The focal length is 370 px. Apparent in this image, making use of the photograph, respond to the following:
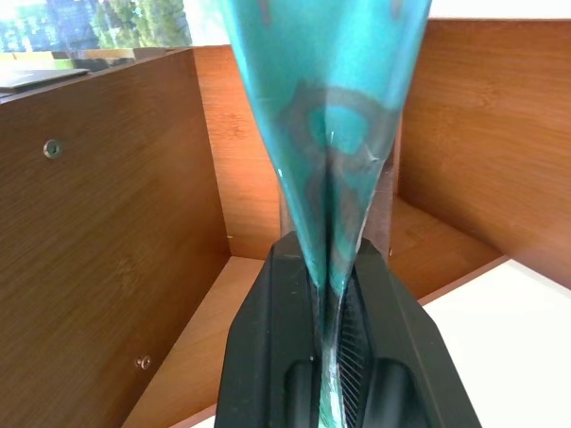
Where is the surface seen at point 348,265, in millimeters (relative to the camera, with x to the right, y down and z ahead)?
(12, 10, 71)

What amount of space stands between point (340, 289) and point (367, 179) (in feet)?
0.071

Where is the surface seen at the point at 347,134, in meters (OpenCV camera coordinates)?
(0.011, -0.014, 0.067)

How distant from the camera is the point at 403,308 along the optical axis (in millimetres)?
67

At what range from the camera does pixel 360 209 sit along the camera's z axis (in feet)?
0.223

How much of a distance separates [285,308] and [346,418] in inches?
1.08

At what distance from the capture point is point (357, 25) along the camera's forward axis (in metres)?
0.065

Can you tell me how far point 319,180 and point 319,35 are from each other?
26 mm

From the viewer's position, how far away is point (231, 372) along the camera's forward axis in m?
0.060

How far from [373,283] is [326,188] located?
2.0cm

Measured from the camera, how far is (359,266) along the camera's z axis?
7.4 centimetres

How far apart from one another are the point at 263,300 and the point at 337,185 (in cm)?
2.5

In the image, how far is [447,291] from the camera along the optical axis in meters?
0.281

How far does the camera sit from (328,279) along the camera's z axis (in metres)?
0.072

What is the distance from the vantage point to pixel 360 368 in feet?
0.211

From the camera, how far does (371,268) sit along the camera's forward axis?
73mm

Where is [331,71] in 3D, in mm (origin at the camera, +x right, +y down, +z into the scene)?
(8, -25, 66)
